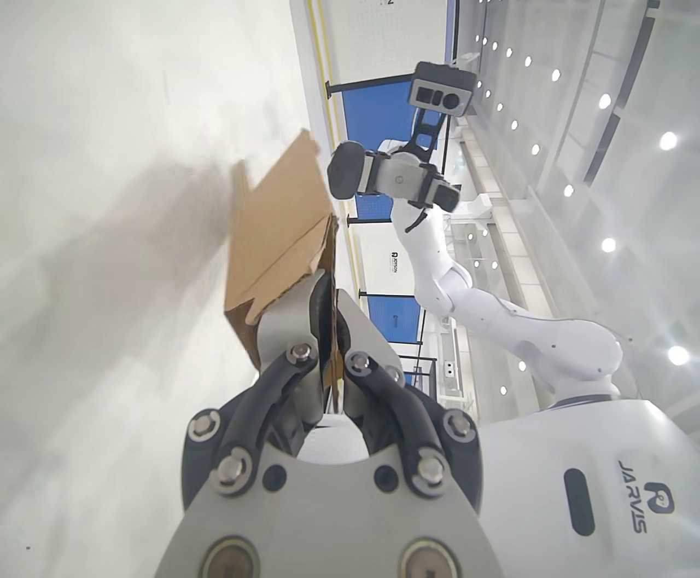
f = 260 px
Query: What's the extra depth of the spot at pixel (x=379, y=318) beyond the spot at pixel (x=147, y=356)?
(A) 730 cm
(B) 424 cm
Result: (B)
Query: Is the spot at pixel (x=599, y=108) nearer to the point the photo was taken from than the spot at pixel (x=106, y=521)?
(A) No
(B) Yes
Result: (A)
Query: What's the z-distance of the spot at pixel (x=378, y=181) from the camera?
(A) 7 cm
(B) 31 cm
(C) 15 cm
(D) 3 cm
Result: (B)
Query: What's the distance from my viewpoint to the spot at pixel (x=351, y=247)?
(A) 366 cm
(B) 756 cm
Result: (A)
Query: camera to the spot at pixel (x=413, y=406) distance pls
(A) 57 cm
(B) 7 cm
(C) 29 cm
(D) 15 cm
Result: (B)
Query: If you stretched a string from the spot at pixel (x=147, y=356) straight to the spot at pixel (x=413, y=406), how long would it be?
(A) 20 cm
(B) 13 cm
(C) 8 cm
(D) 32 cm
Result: (A)
